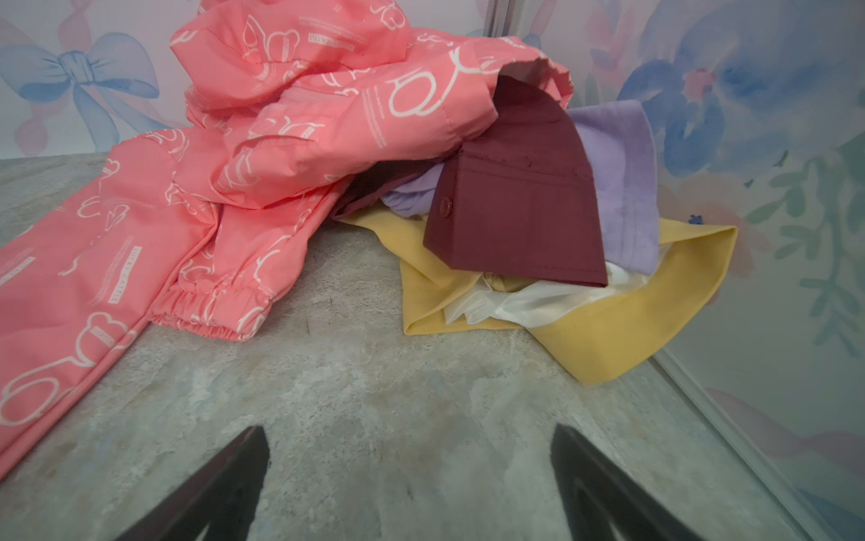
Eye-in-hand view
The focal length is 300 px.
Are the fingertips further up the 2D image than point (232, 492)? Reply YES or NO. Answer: YES.
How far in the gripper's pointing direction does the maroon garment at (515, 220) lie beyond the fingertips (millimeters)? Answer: Around 98 millimeters forward.
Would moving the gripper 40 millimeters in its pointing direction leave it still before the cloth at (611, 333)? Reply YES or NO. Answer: YES
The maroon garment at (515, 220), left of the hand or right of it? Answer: Right!
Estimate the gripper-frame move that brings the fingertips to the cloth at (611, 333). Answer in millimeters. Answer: Go 127 millimeters to the right, 29 millimeters down and 87 millimeters forward.
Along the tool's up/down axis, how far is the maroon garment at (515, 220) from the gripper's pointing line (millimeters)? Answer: Shift 36 millimeters up to line up.
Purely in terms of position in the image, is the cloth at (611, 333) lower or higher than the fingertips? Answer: The cloth at (611, 333) is higher in the image.
